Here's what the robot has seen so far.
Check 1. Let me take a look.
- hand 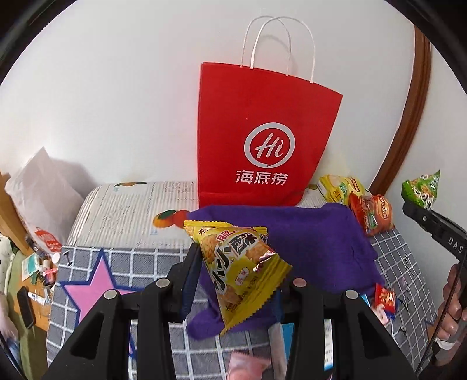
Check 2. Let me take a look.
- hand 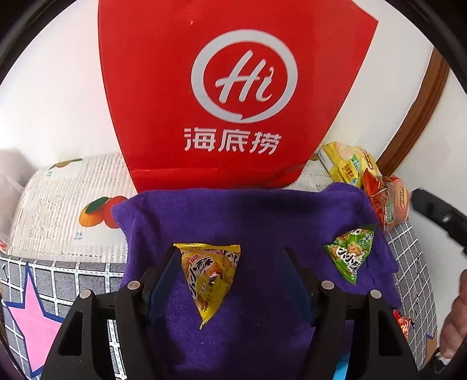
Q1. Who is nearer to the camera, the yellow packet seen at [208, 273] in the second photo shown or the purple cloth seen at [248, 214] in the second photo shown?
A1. yellow packet

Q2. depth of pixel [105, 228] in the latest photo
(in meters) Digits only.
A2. 0.182

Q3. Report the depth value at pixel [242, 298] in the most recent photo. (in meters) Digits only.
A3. 0.164

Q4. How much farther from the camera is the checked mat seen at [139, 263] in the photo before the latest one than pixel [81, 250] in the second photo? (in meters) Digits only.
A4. 0.099

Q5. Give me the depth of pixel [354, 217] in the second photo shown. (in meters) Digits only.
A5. 0.231

